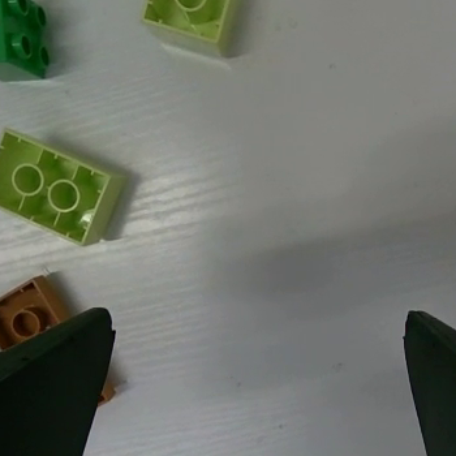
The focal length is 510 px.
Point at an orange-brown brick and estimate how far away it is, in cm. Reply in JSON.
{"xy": [24, 317], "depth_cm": 22.7}
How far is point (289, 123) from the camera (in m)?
0.221
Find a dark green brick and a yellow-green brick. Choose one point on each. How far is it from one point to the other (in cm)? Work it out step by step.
Dark green brick: pixel (1, 26), depth ≈ 18.9 cm
Yellow-green brick: pixel (51, 185), depth ≈ 20.5 cm
Gap in the image plane ≈ 5.9 cm
Depth gap = 20.5 - 18.9 = 1.6 cm
Total distance = sqrt(gap in the image plane^2 + depth gap^2) = sqrt(5.9^2 + 1.6^2) = 6.1 cm
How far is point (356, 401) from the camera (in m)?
0.236
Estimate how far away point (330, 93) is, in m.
0.219
